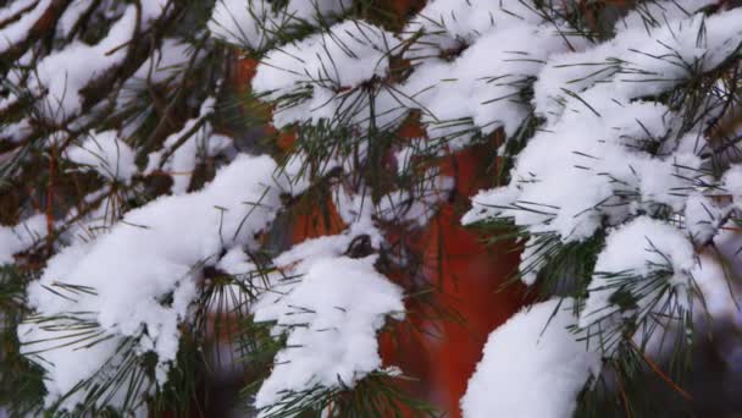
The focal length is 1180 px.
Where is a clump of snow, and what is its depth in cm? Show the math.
Pixel: (143, 275)
Endpoints: (38, 361), (275, 165)
Size in the image = sqrt((275 - 38)**2 + (361 - 165)**2) = 308 px
True size ~ 22.0 cm
Distance = focal length * true size / size in the image = 1180 * 22.0 / 308 = 84.3 cm
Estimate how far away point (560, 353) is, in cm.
72.8
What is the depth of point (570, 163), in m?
0.695
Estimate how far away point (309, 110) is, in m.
0.822
